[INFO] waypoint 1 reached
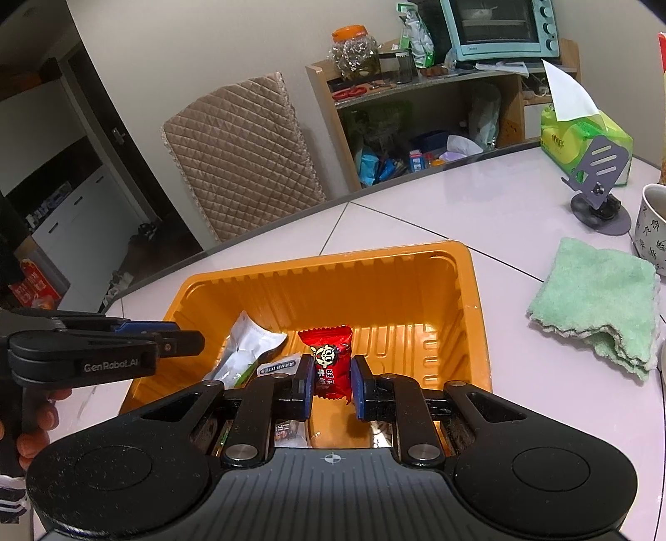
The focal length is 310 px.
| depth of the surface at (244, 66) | 89 centimeters |
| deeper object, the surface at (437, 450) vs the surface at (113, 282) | The surface at (113, 282) |
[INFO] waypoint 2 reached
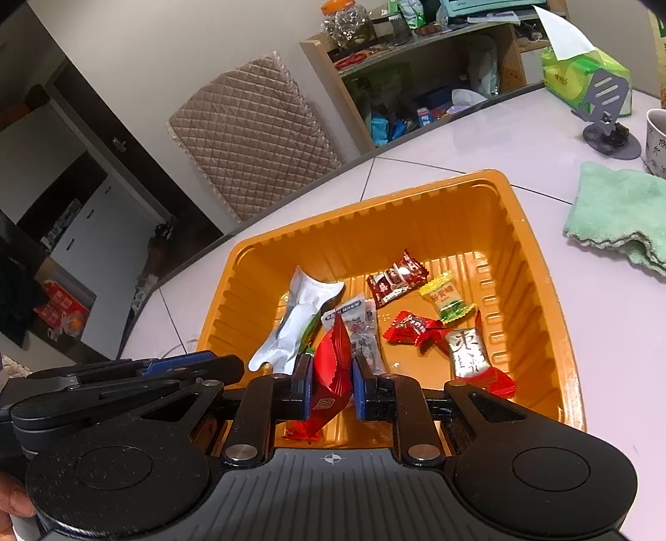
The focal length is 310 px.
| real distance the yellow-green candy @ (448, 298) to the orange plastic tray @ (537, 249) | 9 centimeters |
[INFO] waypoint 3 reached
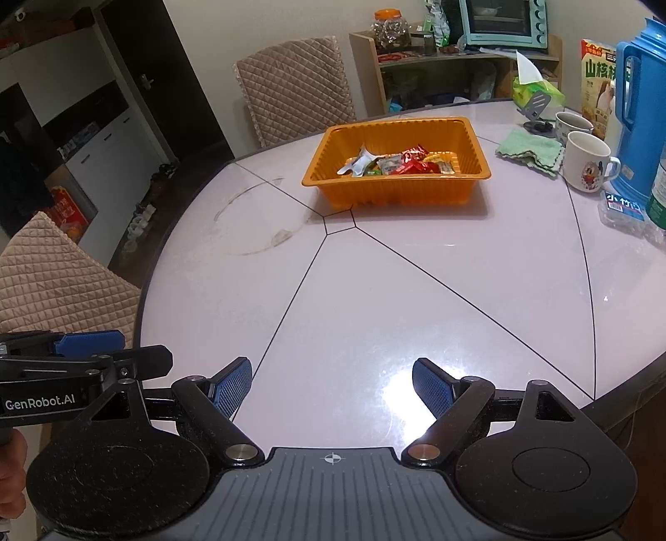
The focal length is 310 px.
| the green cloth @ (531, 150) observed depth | 44 centimeters |
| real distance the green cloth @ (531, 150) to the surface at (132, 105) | 335 centimeters |
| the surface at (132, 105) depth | 223 centimeters |
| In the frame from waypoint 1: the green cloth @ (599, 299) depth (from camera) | 18 centimeters |
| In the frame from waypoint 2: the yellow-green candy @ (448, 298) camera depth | 23 centimeters |
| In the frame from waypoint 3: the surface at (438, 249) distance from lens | 40 centimeters |
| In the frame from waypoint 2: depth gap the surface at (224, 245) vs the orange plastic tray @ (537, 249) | 32 centimeters |
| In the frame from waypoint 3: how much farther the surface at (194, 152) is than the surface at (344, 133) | 236 centimeters |
